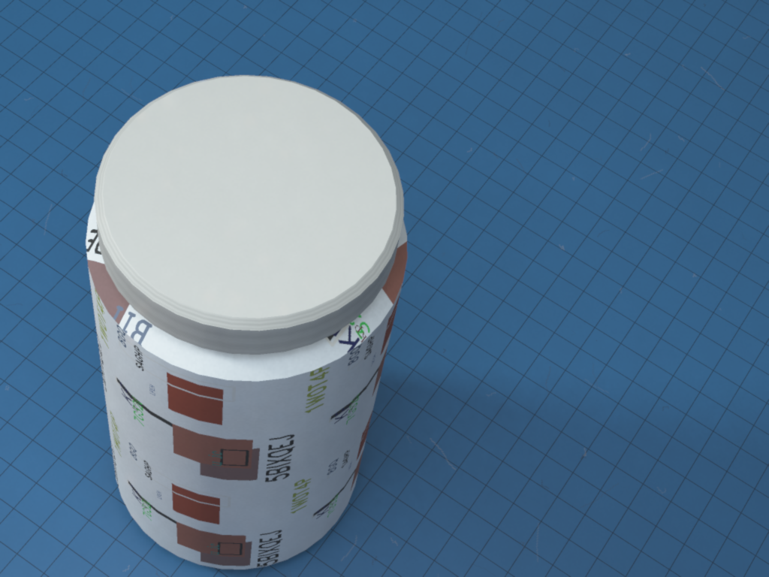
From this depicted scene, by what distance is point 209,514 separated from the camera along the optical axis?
390 mm

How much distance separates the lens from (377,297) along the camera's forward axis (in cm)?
33.1

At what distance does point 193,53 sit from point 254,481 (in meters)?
0.217

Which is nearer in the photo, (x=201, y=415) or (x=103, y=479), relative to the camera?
(x=201, y=415)

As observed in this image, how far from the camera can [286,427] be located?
1.134 feet

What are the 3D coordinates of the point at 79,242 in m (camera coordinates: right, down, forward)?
(-0.104, -0.016, 0.486)

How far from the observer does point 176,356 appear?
320mm

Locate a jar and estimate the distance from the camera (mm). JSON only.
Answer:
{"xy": [243, 312], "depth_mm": 306}

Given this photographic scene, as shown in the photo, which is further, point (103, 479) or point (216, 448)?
point (103, 479)

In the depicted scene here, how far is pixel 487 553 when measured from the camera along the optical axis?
0.444 m

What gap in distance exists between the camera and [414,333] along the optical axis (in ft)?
1.581

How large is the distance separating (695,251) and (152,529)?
22.0 cm

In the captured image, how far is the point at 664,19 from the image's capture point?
0.568 m

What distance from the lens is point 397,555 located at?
1.446 ft

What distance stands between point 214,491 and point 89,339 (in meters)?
0.111

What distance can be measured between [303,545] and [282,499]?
4.6 cm

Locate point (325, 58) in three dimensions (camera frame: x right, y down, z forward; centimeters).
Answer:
(-2.2, -8.7, 53.9)

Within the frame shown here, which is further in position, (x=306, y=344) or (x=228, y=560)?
(x=228, y=560)
